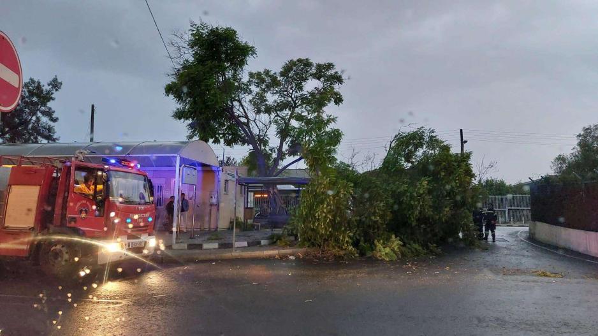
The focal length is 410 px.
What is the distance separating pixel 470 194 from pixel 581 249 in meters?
3.78

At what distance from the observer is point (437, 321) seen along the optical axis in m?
5.44

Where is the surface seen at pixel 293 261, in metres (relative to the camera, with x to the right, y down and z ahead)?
(-0.15, 2.52, 11.11)

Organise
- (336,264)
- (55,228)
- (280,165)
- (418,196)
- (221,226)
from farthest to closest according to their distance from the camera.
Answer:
(280,165)
(221,226)
(418,196)
(336,264)
(55,228)

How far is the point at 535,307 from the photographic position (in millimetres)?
6117

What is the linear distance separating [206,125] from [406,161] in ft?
34.2

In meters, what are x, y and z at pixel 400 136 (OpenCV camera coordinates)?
(3.71, -1.16, 15.06)

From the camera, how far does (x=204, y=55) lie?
64.4ft

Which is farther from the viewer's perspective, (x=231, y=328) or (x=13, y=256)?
(x=13, y=256)

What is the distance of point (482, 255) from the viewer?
39.6 feet

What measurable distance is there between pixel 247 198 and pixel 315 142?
8698 mm

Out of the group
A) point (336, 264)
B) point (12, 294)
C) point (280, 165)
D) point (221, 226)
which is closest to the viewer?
point (12, 294)

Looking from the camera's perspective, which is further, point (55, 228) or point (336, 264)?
point (336, 264)

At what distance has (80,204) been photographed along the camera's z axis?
8.84 m

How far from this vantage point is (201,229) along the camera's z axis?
1830 centimetres

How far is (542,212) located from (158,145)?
15.9 meters

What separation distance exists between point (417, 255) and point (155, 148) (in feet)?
32.6

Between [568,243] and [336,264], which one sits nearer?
[336,264]

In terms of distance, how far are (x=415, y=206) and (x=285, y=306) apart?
7.54 m

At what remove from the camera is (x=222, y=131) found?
21422 millimetres

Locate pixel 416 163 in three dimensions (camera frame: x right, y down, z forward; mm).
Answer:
(4126, -157, 14492)

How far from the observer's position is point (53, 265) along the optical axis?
845 cm

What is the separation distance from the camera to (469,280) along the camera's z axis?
825cm
